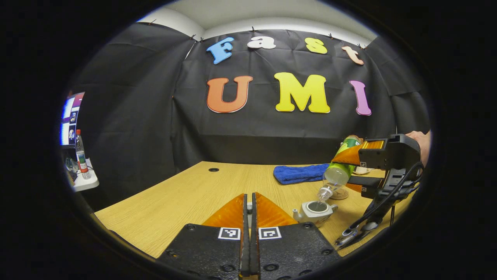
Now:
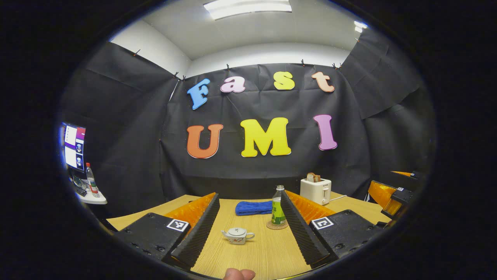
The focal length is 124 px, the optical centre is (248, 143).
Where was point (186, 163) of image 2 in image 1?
[206, 119]
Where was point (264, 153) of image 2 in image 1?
[302, 108]
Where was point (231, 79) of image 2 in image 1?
[258, 38]
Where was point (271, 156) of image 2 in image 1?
[309, 113]
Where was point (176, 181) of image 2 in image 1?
[190, 144]
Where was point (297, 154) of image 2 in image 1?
[335, 115]
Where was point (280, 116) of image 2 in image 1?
[317, 74]
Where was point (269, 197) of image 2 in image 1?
[305, 161]
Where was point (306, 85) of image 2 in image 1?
[337, 54]
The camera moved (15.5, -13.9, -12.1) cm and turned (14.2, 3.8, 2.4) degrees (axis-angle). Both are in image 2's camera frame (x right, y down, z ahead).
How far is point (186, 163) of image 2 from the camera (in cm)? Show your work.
In image 1: (206, 119)
Lens distortion: too large to triangulate
Depth by eye ≈ 85.3 cm
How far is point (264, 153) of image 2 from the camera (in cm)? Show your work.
In image 1: (302, 108)
Lens distortion: too large to triangulate
Depth by eye ≈ 81.2 cm
